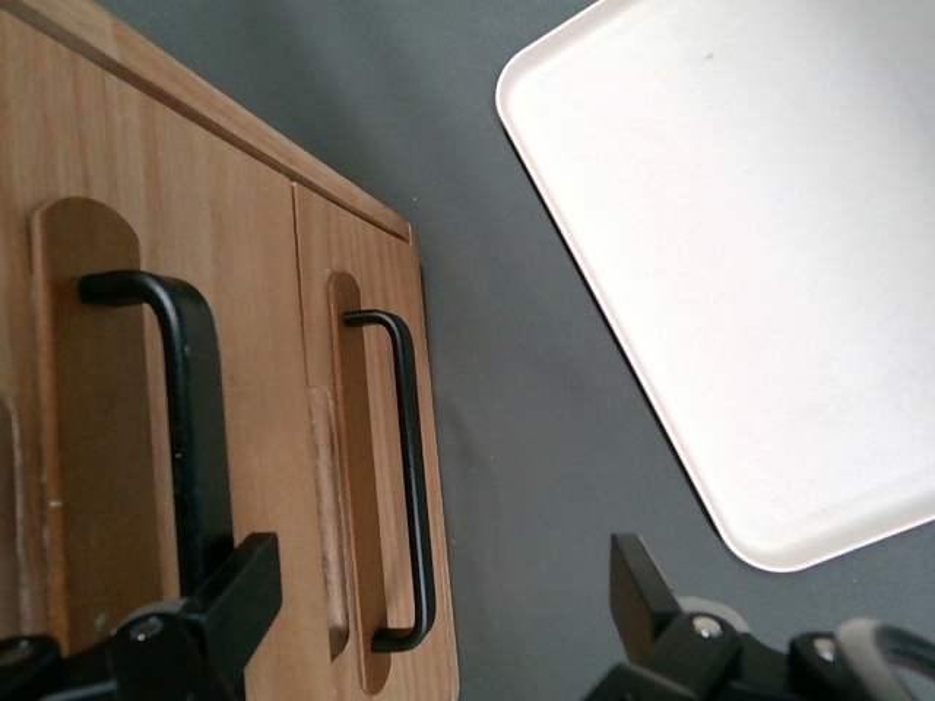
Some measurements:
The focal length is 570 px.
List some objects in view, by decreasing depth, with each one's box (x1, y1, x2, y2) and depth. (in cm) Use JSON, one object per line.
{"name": "white tray", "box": [497, 0, 935, 571], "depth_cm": 36.4}
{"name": "wooden cabinet", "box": [0, 0, 457, 701], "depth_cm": 20.0}

